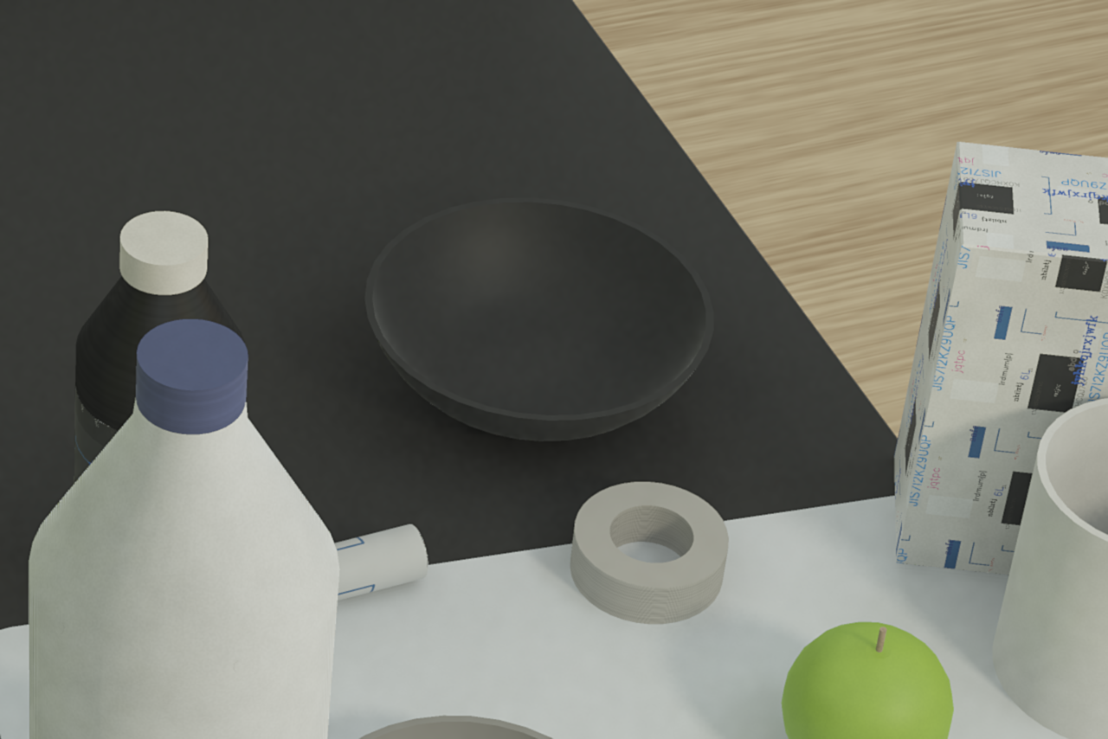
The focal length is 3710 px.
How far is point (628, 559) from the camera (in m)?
1.387
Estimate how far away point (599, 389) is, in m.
1.484
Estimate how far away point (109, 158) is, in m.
1.577
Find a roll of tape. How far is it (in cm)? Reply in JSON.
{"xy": [643, 581], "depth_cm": 137.9}
